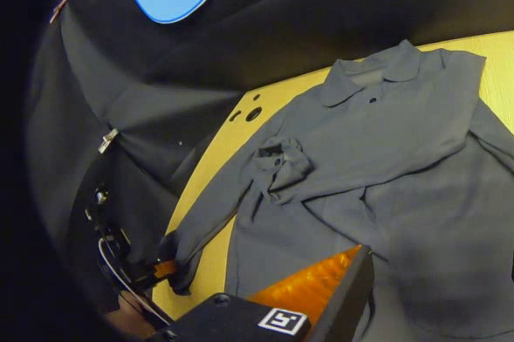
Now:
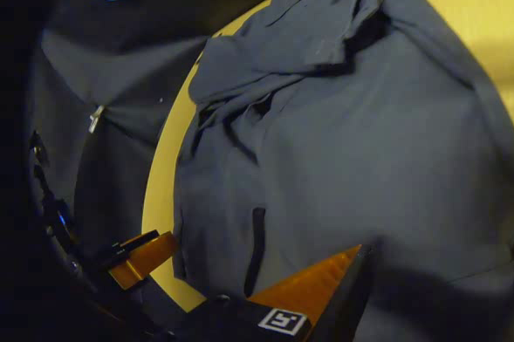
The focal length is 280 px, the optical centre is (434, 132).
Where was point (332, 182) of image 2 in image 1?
[453, 271]
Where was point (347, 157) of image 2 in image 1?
[463, 252]
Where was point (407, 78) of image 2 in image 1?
[500, 192]
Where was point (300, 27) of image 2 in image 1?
[379, 122]
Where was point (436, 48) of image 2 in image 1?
out of view
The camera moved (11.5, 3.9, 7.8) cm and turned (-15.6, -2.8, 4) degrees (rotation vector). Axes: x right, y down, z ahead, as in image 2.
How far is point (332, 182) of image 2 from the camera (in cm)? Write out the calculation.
In image 1: (453, 271)
Lens distortion: too large to triangulate
Estimated depth ≈ 19.4 cm
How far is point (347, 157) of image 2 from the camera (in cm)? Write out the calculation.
In image 1: (463, 252)
Lens distortion: too large to triangulate
Estimated depth ≈ 20.4 cm
